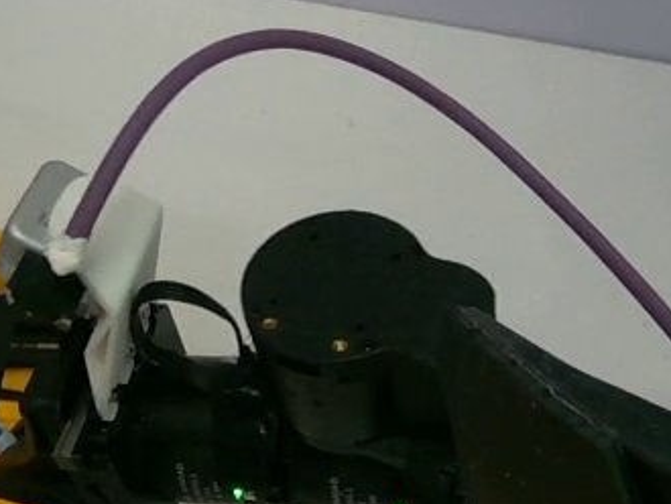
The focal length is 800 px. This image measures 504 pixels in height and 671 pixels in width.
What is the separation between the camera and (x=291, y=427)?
0.923ft

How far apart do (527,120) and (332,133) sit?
0.703 ft

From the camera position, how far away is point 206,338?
1.902 ft

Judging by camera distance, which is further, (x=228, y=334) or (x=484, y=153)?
(x=484, y=153)

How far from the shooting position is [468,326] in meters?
0.135

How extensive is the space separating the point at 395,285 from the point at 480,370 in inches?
4.20

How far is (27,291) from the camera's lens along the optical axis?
9.62 inches

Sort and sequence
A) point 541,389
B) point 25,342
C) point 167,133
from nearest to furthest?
point 541,389, point 25,342, point 167,133

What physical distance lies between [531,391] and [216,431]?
20.0cm

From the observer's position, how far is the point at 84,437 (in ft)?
0.891

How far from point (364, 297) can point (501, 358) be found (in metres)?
0.115

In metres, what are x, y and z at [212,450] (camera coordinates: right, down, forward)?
(-0.044, 0.071, 0.287)

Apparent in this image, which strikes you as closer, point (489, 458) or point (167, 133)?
point (489, 458)

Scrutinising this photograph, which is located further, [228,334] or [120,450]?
[228,334]

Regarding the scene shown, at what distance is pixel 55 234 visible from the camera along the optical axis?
244 mm

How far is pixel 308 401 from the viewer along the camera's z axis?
0.239 meters

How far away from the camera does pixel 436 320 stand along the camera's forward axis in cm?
22.4

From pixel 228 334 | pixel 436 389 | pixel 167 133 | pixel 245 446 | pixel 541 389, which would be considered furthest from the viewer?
pixel 167 133

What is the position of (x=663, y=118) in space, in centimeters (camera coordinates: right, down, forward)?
(34.6, -14.2, 87.9)

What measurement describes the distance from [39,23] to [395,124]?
1.081 ft

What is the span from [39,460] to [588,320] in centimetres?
51.6

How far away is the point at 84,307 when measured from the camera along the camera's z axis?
0.837 ft

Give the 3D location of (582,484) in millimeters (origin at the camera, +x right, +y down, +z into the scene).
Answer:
(26, 25, 89)
